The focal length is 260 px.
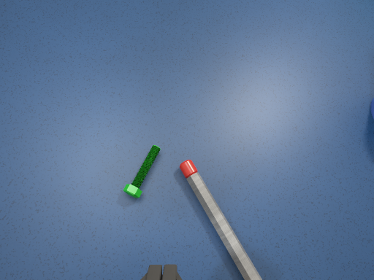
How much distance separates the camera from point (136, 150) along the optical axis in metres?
0.172

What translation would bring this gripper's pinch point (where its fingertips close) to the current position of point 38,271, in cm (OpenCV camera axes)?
(-7.0, 1.1, 2.9)

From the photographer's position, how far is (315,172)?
0.602 feet

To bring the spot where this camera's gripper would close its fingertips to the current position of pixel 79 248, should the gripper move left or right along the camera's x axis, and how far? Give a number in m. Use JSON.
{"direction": "left", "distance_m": 0.050}

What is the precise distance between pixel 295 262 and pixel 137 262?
96 mm

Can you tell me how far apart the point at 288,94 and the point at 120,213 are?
0.155 metres

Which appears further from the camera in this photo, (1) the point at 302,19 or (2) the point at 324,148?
(1) the point at 302,19

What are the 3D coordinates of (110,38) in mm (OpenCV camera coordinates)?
(-60, -80, 204)

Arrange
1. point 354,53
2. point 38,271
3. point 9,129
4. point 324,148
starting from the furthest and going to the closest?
1. point 354,53
2. point 324,148
3. point 9,129
4. point 38,271

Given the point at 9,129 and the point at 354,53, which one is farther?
the point at 354,53

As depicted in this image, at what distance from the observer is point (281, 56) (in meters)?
0.221

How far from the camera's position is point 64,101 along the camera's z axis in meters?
0.178

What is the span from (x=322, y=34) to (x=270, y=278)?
214 millimetres

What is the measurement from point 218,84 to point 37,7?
0.515ft

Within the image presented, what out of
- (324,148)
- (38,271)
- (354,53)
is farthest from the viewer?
(354,53)

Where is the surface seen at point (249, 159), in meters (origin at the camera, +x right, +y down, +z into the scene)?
(0.044, 0.014, 0.180)

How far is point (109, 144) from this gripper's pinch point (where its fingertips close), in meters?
0.093

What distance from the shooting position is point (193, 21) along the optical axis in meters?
0.223

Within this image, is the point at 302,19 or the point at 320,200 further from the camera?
the point at 302,19

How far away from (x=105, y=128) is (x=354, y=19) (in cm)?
25.8

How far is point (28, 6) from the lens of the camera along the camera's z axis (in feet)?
0.672

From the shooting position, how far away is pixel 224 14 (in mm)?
231

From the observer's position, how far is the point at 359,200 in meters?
0.180

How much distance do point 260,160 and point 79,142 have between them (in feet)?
0.405

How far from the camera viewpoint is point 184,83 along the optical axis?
0.648 feet

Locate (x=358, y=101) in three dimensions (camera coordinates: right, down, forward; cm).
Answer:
(14.2, -3.2, 21.4)
